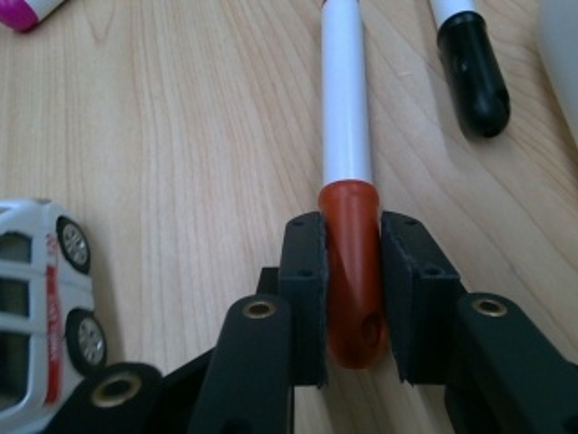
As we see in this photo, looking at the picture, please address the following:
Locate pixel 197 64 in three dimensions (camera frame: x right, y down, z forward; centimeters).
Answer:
(-3.4, -5.8, 15.2)

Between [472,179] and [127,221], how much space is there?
0.11 m

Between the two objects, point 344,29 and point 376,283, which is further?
point 344,29

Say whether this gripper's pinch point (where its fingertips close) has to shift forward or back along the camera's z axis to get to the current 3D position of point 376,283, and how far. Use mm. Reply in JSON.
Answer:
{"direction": "back", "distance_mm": 27}

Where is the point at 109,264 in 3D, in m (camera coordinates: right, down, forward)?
(-0.052, 0.014, 0.119)

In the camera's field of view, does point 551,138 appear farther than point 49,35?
No

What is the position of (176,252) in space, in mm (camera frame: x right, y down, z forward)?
(-33, 10, 119)

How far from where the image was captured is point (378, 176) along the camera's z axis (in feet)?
0.41

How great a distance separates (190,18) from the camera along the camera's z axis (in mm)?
163

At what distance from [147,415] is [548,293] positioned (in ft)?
0.35

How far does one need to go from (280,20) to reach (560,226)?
0.13 m

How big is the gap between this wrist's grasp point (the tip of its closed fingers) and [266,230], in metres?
0.03

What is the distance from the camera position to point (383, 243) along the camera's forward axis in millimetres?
85

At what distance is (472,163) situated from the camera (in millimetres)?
125

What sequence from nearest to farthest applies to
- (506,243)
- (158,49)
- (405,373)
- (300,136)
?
1. (405,373)
2. (506,243)
3. (300,136)
4. (158,49)

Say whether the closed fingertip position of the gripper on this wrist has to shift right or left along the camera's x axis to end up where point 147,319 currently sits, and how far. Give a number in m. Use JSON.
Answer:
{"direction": "left", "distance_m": 0.056}

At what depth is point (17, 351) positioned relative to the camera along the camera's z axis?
8.3 cm

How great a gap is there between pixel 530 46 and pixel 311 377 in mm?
151

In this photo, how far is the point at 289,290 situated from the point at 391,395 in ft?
0.17

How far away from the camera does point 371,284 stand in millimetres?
83

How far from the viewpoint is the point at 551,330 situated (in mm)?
102

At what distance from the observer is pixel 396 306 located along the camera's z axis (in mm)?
75

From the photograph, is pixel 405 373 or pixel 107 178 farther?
pixel 107 178

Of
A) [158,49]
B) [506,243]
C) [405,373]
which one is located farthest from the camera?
[158,49]

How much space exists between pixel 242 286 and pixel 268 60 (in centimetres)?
8.8

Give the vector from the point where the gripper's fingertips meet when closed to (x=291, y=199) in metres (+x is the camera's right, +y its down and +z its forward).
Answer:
(-0.016, -0.012, 0.013)

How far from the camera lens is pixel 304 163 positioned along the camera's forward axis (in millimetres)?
129
